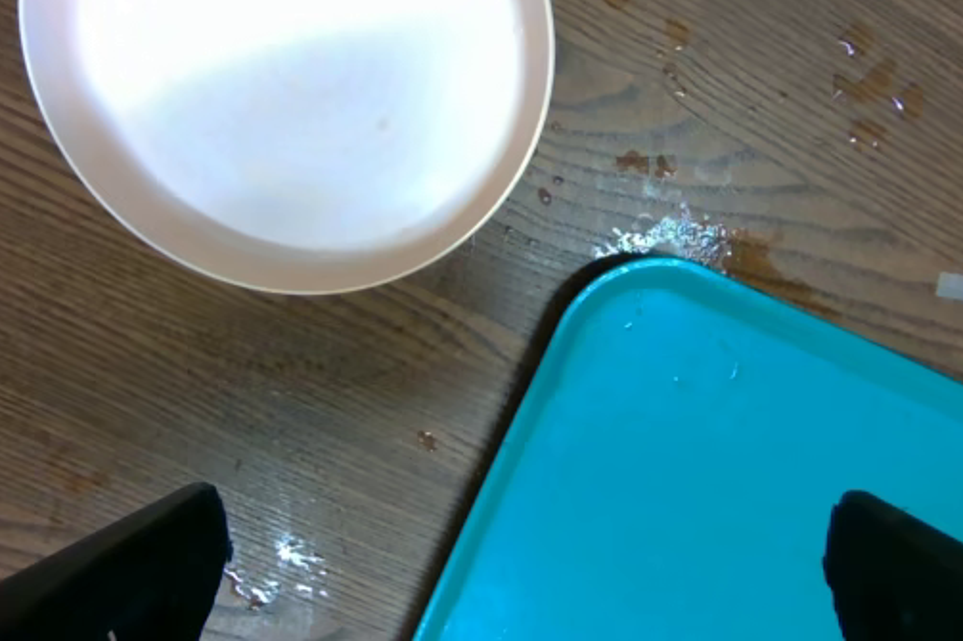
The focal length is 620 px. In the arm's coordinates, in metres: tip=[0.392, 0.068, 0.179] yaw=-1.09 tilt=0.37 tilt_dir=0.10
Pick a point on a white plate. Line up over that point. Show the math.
White plate: at (291, 96)
Where the gripper would land: (467, 326)
Offset right in the picture ≈ -0.071 m
Offset up in the picture ≈ 0.096 m
Picture right, in the arm's axes = (cos(yaw), sin(yaw)) = (cos(-1.09), sin(-1.09)) = (0.462, -0.887)
Picture up, in the arm's axes = (-sin(yaw), cos(yaw)) = (0.887, 0.462)
Move = offset right × picture right + offset up × picture up = -0.071 × (0.462, -0.887) + 0.096 × (0.887, 0.462) = (0.052, 0.107) m
New position = tip + move = (0.392, 0.068) + (0.052, 0.107) = (0.444, 0.175) m
Distance to move = √(0.052² + 0.107²) = 0.119 m
Lined up to begin with (within 0.02 m)? 0.119 ≥ 0.02, so no
